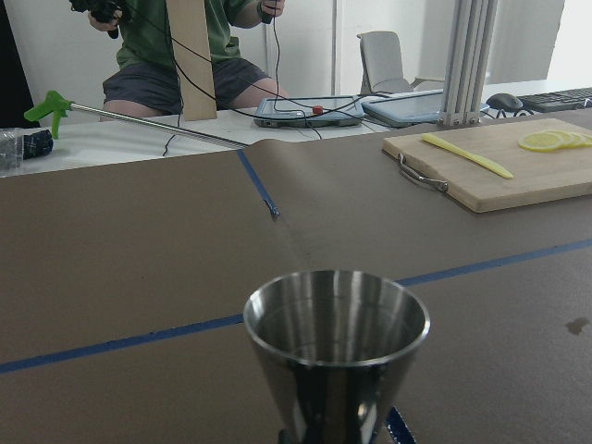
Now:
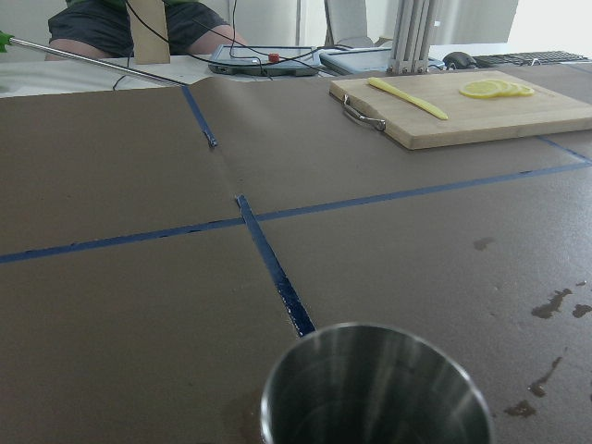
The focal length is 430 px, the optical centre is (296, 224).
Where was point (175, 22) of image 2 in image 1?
[219, 78]
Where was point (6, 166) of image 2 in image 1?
[80, 245]
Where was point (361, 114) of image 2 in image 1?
[419, 174]
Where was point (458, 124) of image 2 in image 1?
[525, 183]
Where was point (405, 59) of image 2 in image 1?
[456, 111]
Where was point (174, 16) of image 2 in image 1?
[218, 72]
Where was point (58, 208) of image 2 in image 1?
[134, 291]
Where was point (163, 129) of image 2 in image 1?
[224, 198]
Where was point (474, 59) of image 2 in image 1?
[519, 100]
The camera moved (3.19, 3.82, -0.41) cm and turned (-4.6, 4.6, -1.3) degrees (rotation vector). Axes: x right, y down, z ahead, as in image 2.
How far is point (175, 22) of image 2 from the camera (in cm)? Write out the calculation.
Same point in image 1: (219, 78)
Lens distortion: small
Without the rotation = (219, 78) rotated by (4.6, -4.6, 1.3) degrees = (184, 33)
Shift in y = 33 − 22 = 11 px
Pixels from centre = 33 − 224 = -191 px
Depth = (focal length × move down − pixels from centre × move ahead) / shift = (430 × 3.82 − (-191) × (-0.41)) / 11 = (1642.6 − 78.31) / 11 = 1564.29 / 11 = 142.2 cm
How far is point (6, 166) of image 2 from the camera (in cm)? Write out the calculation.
Same point in image 1: (80, 245)
Lens distortion: small
Without the rotation = (80, 245) rotated by (4.6, -4.6, 1.3) degrees = (35, 205)
Shift in y = 205 − 166 = 39 px
Pixels from centre = 205 − 224 = -19 px
Depth = (focal length × move down − pixels from centre × move ahead) / shift = (430 × 3.82 − (-19) × (-0.41)) / 39 = (1642.6 − 7.79) / 39 = 1634.81 / 39 = 41.9 cm
